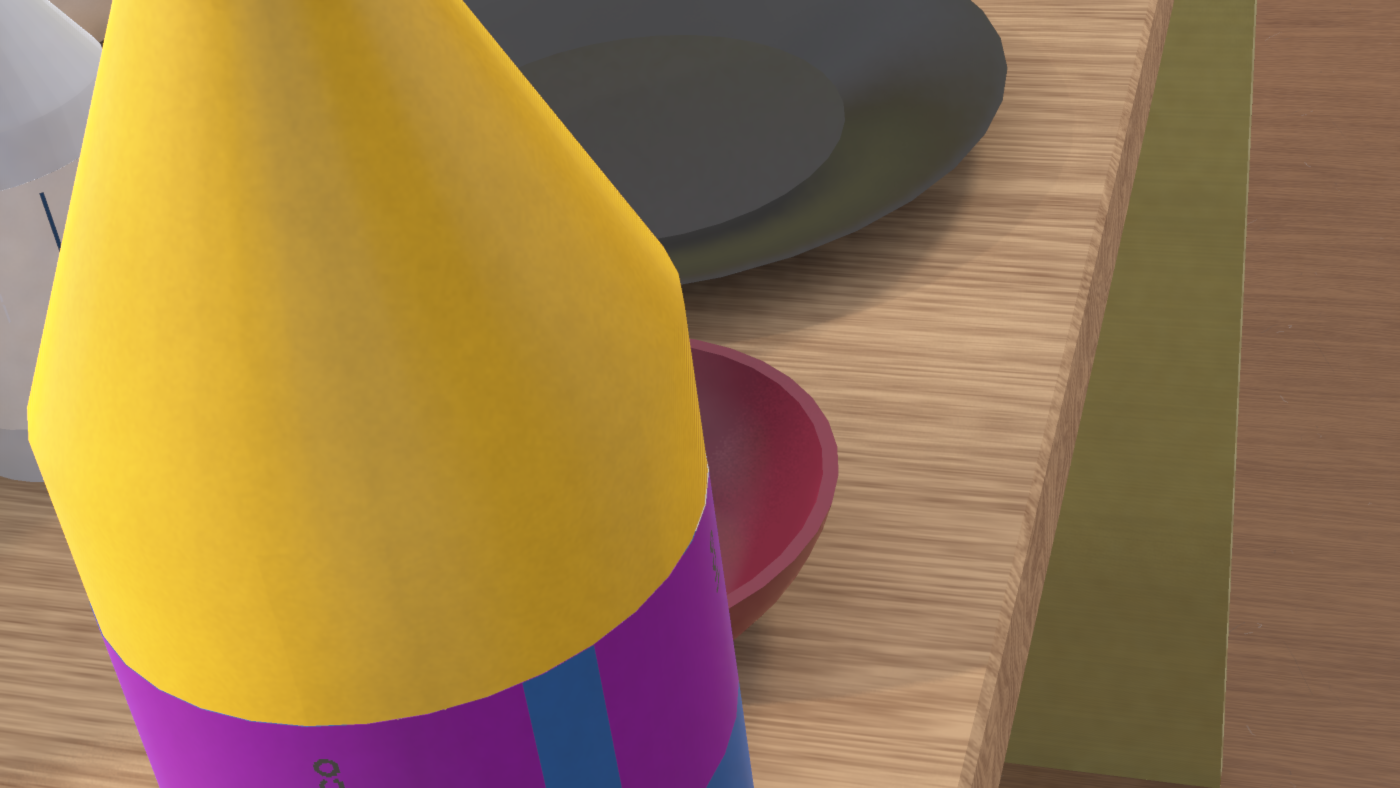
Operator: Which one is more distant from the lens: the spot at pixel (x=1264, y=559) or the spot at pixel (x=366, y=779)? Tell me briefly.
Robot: The farther one is the spot at pixel (x=1264, y=559).
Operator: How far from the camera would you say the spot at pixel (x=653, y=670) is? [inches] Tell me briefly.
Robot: I'd estimate 8.6 in.
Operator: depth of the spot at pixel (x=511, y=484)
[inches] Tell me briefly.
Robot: It's about 7.7 in away.
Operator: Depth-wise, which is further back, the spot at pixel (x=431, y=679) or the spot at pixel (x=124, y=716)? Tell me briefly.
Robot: The spot at pixel (x=124, y=716), it's more distant.
